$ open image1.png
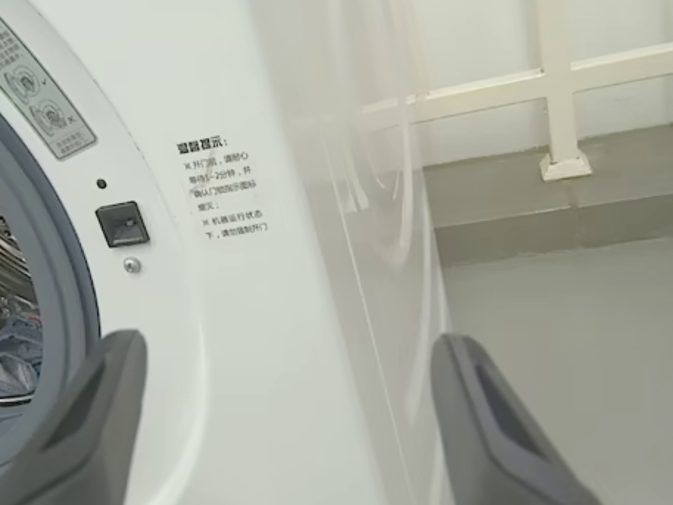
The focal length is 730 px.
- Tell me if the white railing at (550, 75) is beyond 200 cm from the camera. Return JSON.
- {"answer": false}
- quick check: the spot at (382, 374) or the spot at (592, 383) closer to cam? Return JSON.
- {"answer": "spot at (382, 374)"}
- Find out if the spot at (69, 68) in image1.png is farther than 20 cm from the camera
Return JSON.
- {"answer": true}
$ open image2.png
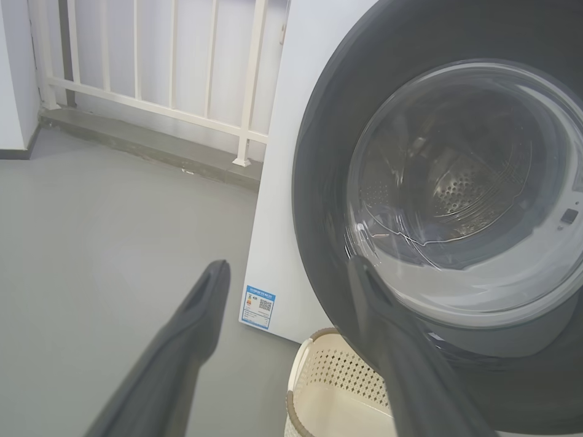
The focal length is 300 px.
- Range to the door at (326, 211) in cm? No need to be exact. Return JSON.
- {"answer_cm": 50}
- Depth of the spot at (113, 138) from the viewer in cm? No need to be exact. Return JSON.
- {"answer_cm": 132}
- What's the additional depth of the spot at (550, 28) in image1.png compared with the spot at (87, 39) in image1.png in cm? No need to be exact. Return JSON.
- {"answer_cm": 76}
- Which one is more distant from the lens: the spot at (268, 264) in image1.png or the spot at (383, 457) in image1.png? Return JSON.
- {"answer": "spot at (383, 457) in image1.png"}
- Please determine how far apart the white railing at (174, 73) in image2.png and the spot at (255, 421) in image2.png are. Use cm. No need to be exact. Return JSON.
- {"answer_cm": 122}
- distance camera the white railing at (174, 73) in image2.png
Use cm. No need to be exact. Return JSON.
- {"answer_cm": 118}
